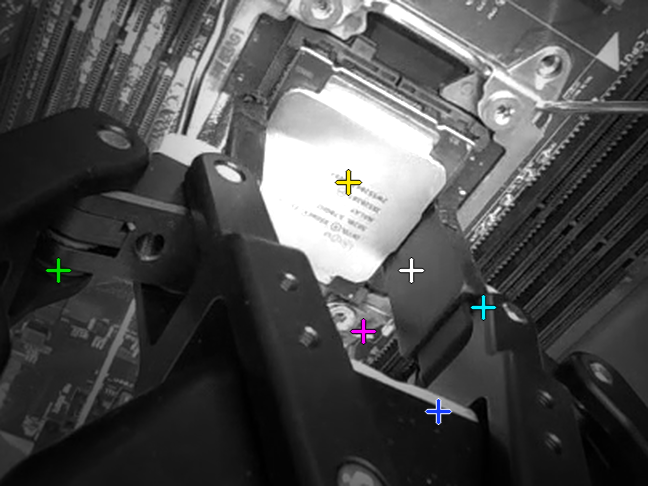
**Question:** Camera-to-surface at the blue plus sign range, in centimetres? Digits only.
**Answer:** 9.2

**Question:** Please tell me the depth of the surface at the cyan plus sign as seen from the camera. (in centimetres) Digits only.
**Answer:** 12.3

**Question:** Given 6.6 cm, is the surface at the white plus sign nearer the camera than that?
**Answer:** no

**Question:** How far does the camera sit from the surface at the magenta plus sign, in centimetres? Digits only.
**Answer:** 18.2

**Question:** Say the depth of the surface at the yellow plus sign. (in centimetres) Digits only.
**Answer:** 14.9

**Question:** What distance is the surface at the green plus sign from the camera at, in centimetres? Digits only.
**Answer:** 10.3

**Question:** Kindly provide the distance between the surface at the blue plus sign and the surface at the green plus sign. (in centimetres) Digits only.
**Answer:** 6.4

